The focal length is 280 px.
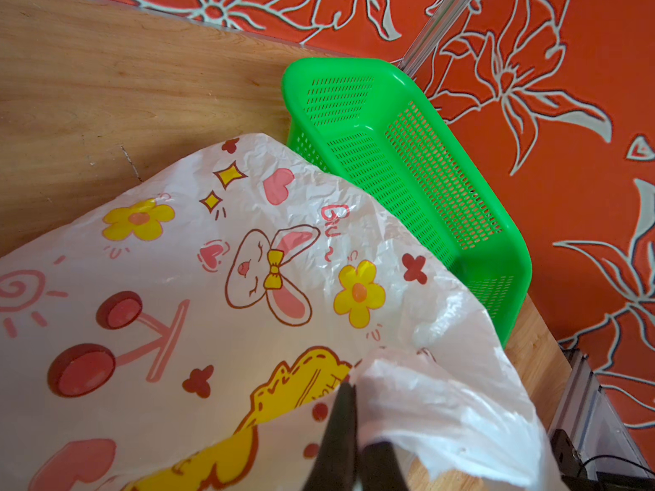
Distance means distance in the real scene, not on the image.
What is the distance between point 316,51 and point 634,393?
0.855m

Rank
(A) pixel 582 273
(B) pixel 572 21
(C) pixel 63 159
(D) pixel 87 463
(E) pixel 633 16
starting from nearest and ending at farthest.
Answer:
1. (D) pixel 87 463
2. (C) pixel 63 159
3. (E) pixel 633 16
4. (B) pixel 572 21
5. (A) pixel 582 273

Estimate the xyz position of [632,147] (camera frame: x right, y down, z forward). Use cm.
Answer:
(51.2, -15.4, 41.2)

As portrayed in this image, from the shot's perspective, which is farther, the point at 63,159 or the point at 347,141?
the point at 347,141

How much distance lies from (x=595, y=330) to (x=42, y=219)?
82.6 cm

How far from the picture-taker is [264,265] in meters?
0.245

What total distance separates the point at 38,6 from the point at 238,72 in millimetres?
189

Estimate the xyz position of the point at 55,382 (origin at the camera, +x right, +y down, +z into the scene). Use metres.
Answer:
(-0.169, 0.080, 0.201)

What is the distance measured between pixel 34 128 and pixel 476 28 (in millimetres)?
715

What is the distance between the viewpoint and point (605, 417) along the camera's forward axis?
487 millimetres

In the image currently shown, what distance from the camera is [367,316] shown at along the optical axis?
212 millimetres

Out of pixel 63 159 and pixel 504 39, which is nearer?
pixel 63 159

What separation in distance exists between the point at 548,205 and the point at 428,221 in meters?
0.287

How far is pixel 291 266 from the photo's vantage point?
9.39 inches

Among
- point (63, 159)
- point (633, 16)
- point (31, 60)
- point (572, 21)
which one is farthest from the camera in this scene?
point (572, 21)

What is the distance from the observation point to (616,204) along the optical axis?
0.444 metres

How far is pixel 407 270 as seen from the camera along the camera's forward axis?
0.211 meters

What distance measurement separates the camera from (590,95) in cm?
43.6

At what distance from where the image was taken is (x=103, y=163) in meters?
0.278

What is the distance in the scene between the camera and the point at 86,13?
329 mm

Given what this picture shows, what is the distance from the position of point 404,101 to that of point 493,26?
30.6 cm

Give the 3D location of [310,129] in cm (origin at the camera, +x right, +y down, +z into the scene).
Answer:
(-1.5, -11.1, 28.5)

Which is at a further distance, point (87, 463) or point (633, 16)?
point (633, 16)
